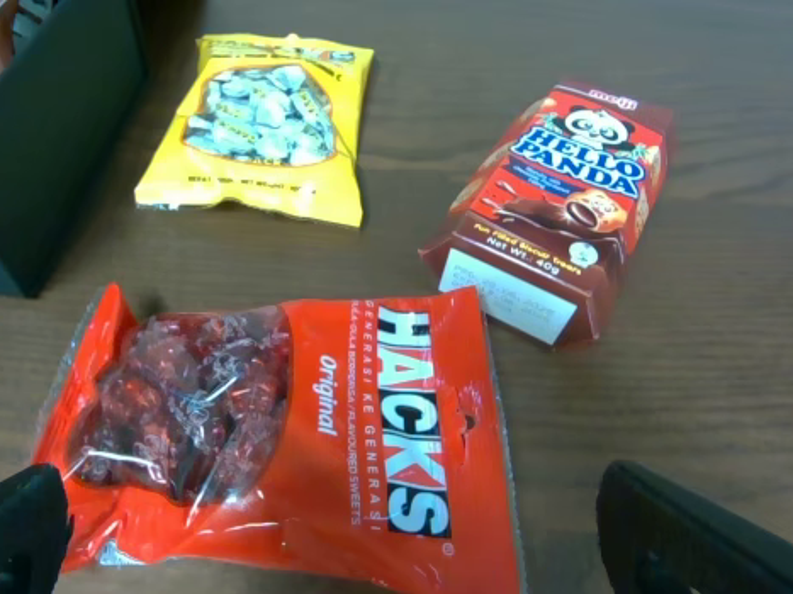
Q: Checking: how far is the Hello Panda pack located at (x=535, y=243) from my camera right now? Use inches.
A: 8.7
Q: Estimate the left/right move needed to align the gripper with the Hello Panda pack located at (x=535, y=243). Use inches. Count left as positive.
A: -3.3
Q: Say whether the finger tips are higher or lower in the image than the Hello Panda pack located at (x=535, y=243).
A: lower
